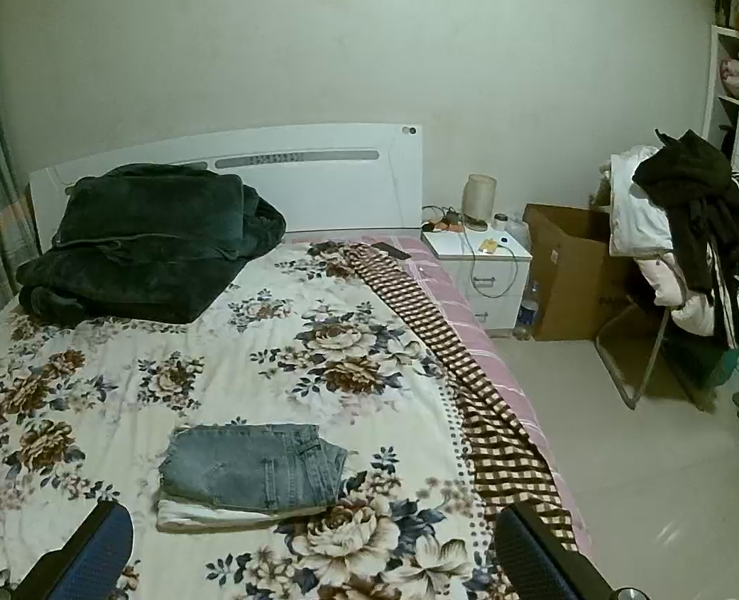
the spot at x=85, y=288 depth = 123.8 cm.
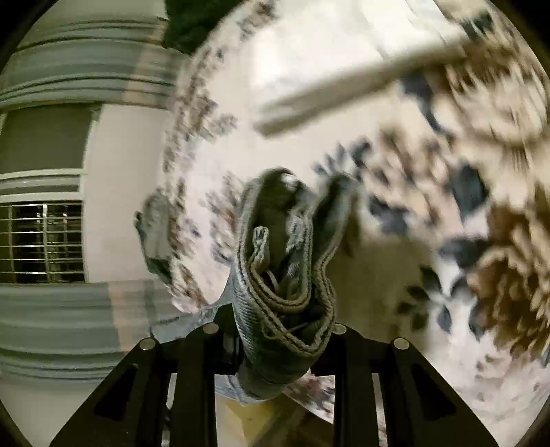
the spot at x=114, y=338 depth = 99.0 cm.
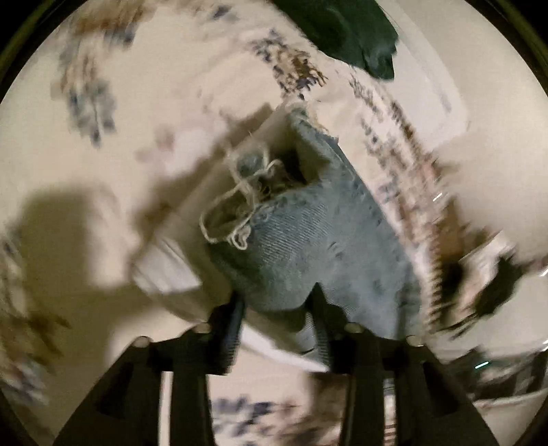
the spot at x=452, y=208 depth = 139.5 cm.
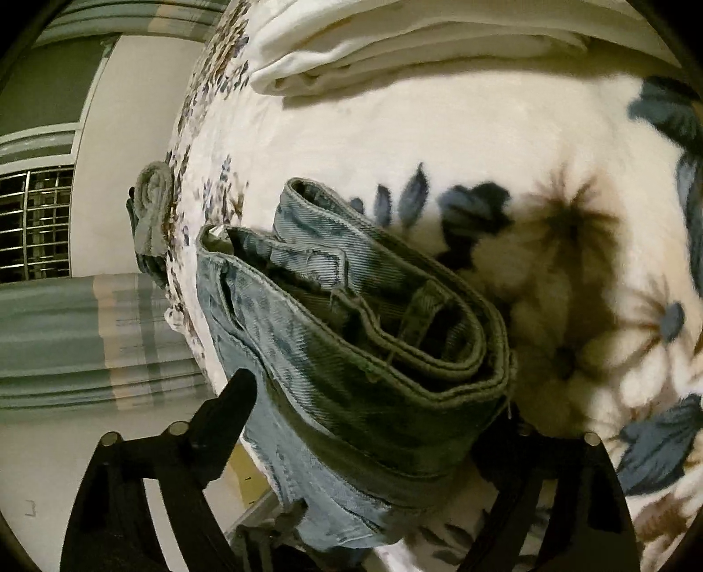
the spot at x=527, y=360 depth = 8.2 cm.
